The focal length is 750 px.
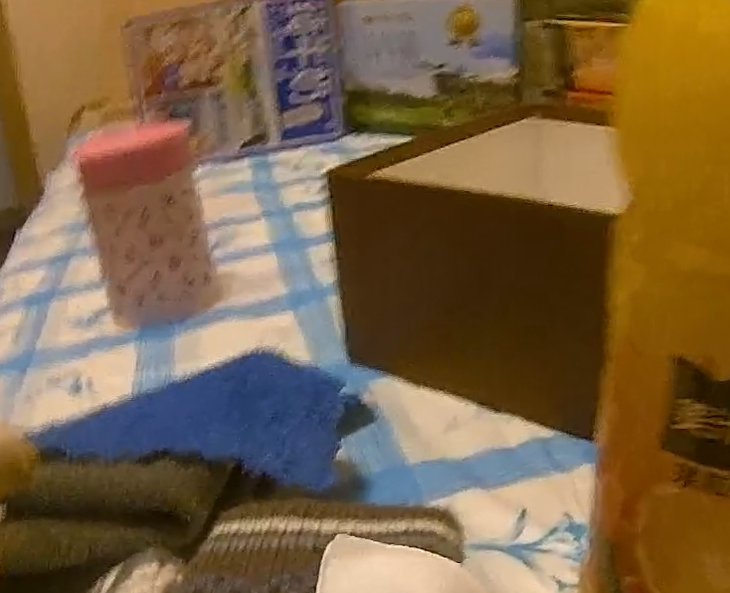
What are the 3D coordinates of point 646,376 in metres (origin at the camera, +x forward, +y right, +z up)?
(0.189, 0.075, -0.020)

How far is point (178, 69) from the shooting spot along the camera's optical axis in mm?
955

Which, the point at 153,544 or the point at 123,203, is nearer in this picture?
the point at 153,544

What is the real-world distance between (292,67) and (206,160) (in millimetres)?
173

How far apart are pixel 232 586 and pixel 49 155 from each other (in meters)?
1.770

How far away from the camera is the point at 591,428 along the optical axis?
348 millimetres

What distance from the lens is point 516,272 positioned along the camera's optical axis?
0.341 m

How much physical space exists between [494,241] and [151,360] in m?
0.252

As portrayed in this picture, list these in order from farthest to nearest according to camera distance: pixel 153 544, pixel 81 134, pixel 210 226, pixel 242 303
pixel 81 134
pixel 210 226
pixel 242 303
pixel 153 544

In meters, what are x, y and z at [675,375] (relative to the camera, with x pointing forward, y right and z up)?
(0.180, 0.080, -0.018)

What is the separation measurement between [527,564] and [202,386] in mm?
156

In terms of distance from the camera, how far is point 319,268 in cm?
59.4

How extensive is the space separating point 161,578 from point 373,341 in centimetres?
22.4

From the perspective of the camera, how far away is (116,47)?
5.390ft

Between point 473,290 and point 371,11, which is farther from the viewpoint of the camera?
point 371,11

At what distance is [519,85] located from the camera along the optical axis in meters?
0.915

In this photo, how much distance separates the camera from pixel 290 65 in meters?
0.998

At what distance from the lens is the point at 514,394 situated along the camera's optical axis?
37.2 centimetres

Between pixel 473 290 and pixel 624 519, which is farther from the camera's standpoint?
pixel 473 290

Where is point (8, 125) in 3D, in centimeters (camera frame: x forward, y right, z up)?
(170.2, -89.1, 46.9)

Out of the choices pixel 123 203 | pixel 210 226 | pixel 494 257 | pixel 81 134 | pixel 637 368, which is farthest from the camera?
pixel 81 134

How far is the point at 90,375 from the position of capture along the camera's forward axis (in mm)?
472

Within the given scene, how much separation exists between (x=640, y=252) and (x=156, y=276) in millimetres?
397
